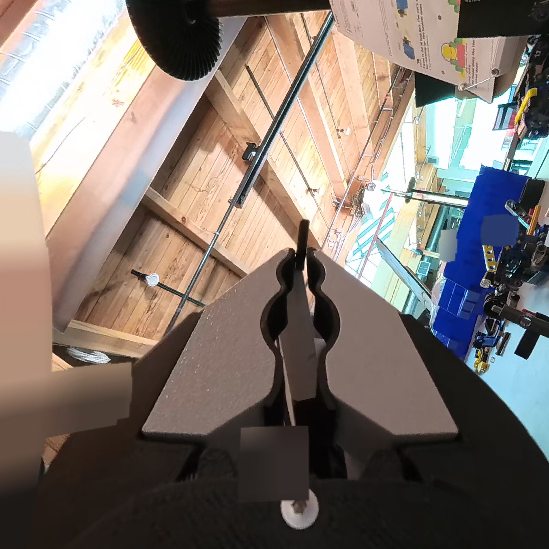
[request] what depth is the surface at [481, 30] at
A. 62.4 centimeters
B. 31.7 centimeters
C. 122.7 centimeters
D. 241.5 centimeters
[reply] B
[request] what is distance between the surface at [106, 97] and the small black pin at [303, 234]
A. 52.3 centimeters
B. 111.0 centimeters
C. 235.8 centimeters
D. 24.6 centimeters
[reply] C
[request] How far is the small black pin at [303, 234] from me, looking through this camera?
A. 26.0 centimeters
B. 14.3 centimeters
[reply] B
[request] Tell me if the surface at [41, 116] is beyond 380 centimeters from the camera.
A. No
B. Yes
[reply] A
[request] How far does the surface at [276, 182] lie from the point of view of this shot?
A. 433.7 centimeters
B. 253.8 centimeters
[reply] A
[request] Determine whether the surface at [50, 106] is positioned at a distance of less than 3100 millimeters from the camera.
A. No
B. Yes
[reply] B
